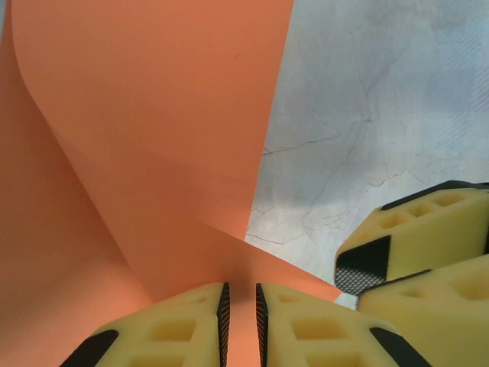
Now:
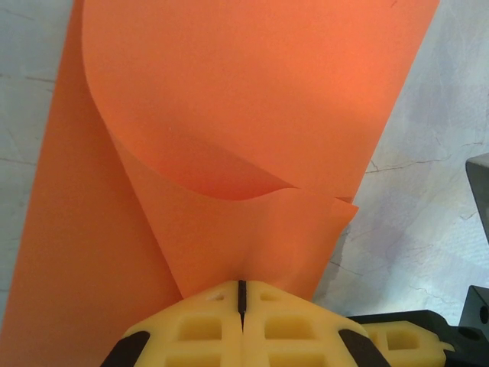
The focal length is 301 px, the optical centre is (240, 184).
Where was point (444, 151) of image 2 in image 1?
[333, 130]
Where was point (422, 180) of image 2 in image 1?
[319, 156]
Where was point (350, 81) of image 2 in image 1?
[221, 86]
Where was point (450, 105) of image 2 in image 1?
[325, 93]
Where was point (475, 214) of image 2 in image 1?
[386, 181]
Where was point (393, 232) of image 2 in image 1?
[303, 204]
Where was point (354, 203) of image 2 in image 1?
[255, 183]
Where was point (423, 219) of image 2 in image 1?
[332, 190]
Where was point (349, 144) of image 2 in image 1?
[235, 135]
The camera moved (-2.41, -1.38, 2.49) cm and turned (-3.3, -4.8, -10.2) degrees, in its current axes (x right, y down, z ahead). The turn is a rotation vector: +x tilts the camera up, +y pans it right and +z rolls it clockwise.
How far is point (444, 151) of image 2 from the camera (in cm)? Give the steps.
In image 1: (333, 130)
Lens distortion: small
With the camera's turn undone = (333, 130) rotated by (3.3, 4.8, 10.2) degrees = (373, 130)
Disparity in x = 373 - 444 = -71 px
Pixels from centre = 373 - 240 = 133 px
Depth = (focal length * move right - pixels from centre * move ahead) / disparity = (301 * (-2.41) - 133 * 2.49) / (-71) = (-725.41 - 331.17) / (-71) = -1056.58 / (-71) = 14.9 cm
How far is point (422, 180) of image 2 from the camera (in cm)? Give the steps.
In image 1: (319, 156)
Lens distortion: small
With the camera's turn undone = (319, 156) rotated by (3.3, 4.8, 10.2) degrees = (352, 155)
Disparity in x = 352 - 422 = -70 px
Pixels from centre = 352 - 240 = 112 px
Depth = (focal length * move right - pixels from centre * move ahead) / disparity = (301 * (-2.41) - 112 * 2.49) / (-70) = (-725.41 - 278.88) / (-70) = -1004.29 / (-70) = 14.3 cm
